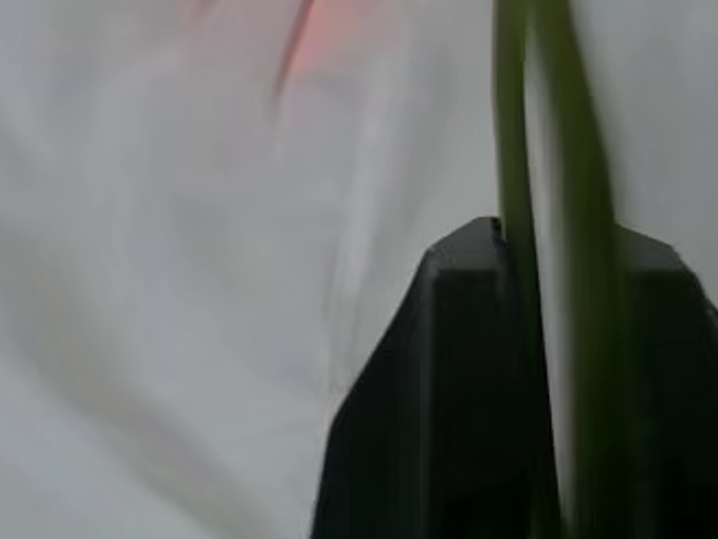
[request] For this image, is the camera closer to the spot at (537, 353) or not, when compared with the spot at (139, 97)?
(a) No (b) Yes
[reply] (b) Yes
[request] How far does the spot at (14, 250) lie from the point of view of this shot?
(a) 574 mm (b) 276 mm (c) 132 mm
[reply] (b) 276 mm
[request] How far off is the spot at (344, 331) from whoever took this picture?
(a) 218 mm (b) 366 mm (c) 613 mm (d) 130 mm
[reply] (a) 218 mm
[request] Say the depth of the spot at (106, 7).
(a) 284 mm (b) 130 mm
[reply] (a) 284 mm
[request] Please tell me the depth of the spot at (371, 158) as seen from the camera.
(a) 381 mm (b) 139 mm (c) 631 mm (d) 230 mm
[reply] (d) 230 mm
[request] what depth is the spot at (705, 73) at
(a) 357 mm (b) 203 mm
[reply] (b) 203 mm
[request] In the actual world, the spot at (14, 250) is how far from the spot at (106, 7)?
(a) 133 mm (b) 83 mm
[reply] (b) 83 mm
